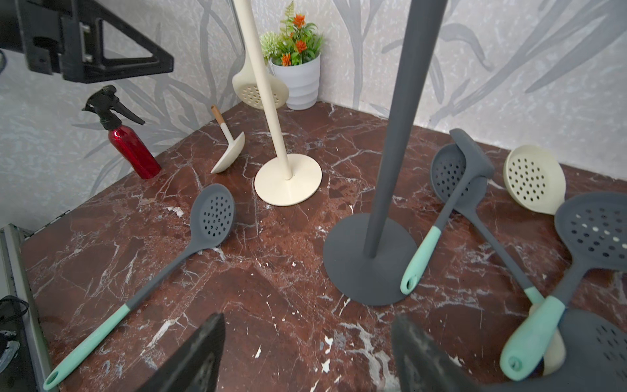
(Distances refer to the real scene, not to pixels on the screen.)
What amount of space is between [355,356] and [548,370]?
0.575 feet

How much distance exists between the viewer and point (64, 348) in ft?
0.99

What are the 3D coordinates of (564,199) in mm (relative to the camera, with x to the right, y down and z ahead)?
(397, 3, 339)

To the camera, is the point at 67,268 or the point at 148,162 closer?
the point at 67,268

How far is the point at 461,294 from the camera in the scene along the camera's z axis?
0.28 m

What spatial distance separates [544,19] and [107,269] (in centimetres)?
79.5

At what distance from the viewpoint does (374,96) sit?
0.58 metres

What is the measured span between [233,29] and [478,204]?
78.4 centimetres

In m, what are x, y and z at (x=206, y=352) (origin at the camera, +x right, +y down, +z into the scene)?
(-0.035, 0.052, 0.078)

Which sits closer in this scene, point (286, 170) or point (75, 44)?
point (75, 44)

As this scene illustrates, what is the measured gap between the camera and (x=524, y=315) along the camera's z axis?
0.26 meters

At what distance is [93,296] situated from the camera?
1.135 ft

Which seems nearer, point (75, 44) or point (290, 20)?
point (75, 44)

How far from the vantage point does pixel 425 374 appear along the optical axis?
0.229ft

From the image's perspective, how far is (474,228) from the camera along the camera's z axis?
0.34 metres

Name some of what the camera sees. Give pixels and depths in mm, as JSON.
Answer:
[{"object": "grey rack", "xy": [397, 135], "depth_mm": 178}]

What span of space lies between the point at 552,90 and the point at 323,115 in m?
0.43

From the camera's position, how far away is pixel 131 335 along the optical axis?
30.2 cm
